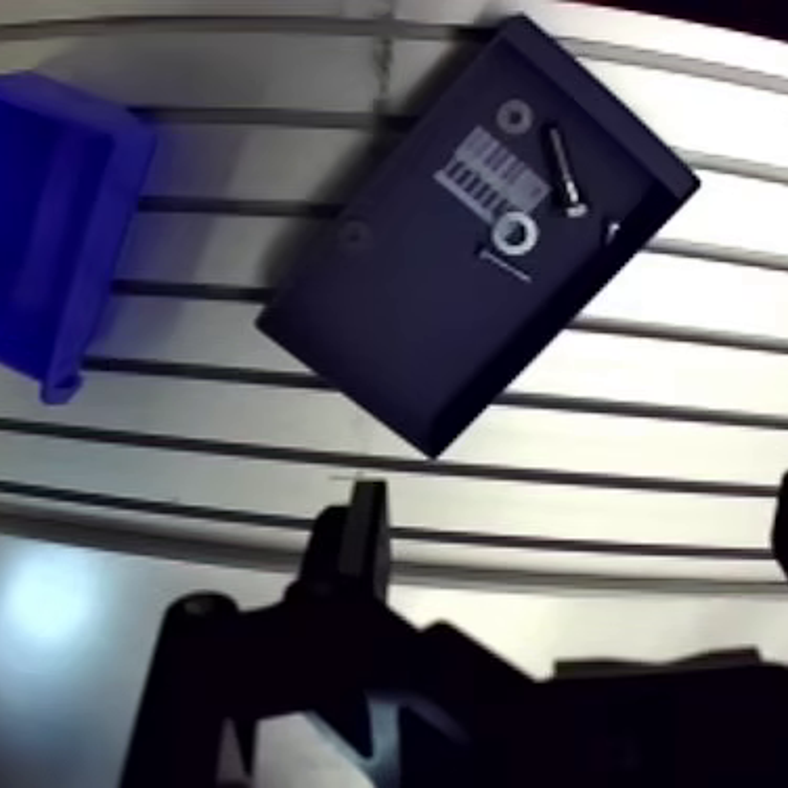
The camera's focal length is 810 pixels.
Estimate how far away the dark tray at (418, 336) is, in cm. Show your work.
True size: about 12.6 cm
Opposite edges: (384, 164), (563, 326)
Size in pixels = sqrt((563 - 384)^2 + (326 - 164)^2) = 241 px
Depth = focal length * true size / size in pixels = 810 * 12.6 / 241 = 42.3 cm
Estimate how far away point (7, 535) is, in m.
0.499
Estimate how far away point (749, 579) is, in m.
0.524
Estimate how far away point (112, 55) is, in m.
0.377
